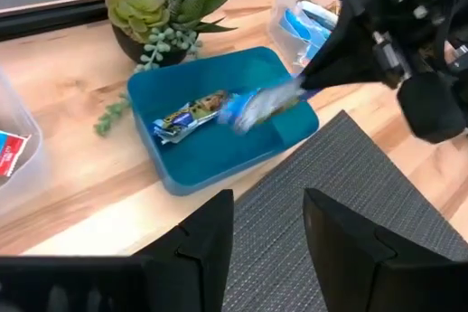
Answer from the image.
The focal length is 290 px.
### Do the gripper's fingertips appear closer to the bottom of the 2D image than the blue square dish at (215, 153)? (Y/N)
Y.

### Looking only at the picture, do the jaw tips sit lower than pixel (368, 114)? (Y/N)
Y.

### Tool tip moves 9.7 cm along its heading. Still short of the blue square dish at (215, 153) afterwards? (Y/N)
Y.

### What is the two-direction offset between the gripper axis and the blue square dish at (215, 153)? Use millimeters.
Left: 46 mm and down: 67 mm.

